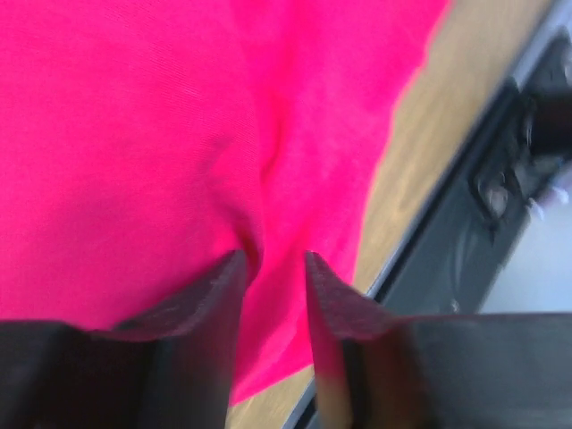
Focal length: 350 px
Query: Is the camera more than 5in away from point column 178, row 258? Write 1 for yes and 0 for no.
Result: 1
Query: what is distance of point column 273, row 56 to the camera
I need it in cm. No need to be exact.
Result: Point column 273, row 56 sits about 16cm away.
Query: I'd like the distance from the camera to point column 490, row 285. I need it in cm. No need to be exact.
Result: Around 33cm.
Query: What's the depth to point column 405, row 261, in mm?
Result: It's roughly 259mm from the lens.
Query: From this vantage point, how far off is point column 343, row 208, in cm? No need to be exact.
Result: Around 20cm.
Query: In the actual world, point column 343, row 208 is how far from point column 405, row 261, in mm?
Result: Looks like 88mm.
